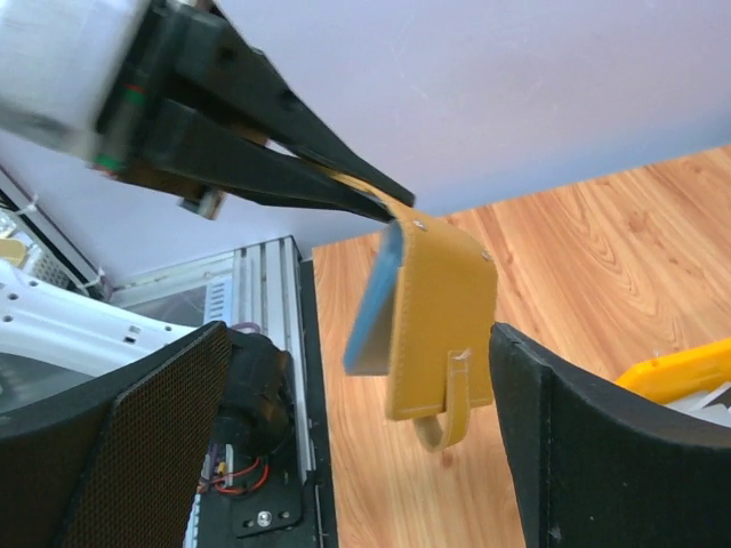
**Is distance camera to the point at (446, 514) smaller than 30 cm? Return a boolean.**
False

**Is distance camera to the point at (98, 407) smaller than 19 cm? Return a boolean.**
True

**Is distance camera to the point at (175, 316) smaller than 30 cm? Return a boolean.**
False

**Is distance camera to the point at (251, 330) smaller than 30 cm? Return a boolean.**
False

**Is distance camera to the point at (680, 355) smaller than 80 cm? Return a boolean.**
True

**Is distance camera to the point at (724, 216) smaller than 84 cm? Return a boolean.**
True

